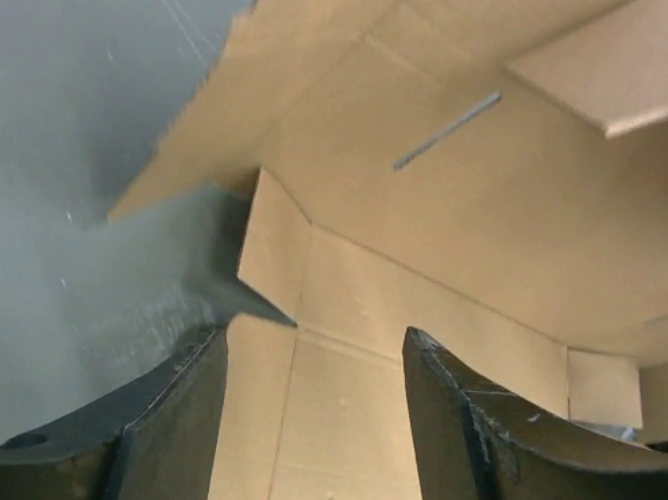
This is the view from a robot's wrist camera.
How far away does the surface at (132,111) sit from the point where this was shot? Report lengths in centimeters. 24.1 centimeters
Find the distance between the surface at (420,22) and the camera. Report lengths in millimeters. 177 millimeters
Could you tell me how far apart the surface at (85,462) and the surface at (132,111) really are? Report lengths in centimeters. 21.2 centimeters
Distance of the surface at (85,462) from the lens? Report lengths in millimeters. 59 millimeters
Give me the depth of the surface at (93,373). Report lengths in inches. 8.0 inches
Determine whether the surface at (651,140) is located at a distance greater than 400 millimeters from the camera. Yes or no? no
